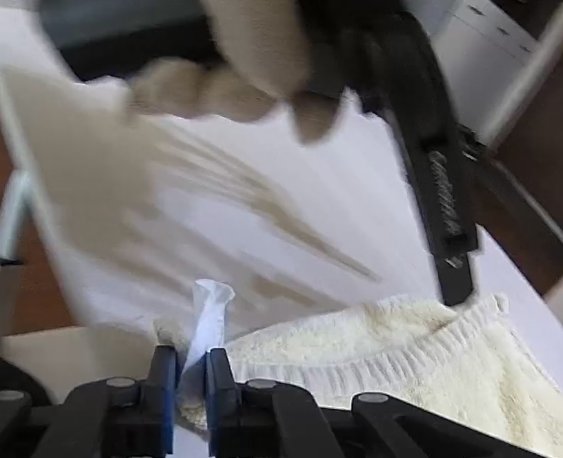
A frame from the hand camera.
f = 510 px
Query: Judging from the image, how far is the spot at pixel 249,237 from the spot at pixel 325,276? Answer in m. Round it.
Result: 0.06 m
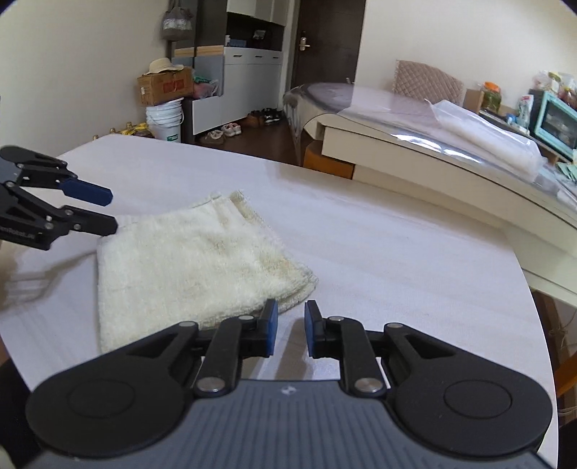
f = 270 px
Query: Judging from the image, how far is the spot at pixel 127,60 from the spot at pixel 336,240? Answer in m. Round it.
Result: 2.16 m
